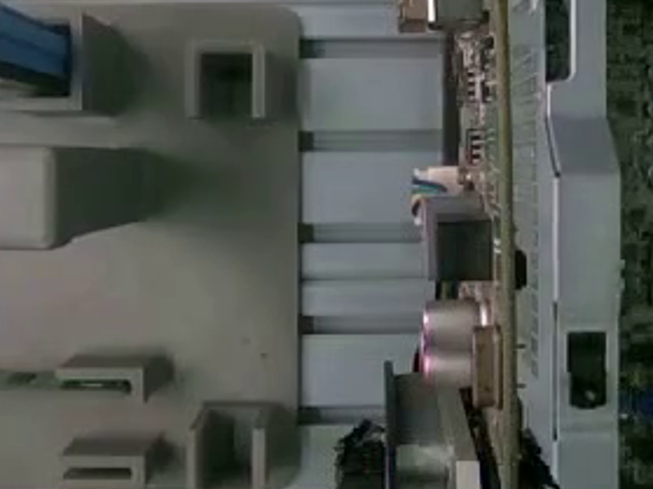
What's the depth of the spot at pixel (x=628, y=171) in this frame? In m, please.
The spot at pixel (x=628, y=171) sits about 0.372 meters away.
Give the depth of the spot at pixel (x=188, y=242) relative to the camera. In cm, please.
39.9 centimeters from the camera.
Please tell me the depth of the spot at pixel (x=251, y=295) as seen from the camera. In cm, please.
About 40.0 centimeters from the camera.
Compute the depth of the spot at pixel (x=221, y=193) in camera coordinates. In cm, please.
39.6 centimeters from the camera.
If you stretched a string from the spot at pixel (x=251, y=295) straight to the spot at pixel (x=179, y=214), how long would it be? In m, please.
The distance is about 0.046 meters.
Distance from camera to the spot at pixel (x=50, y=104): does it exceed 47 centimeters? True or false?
false
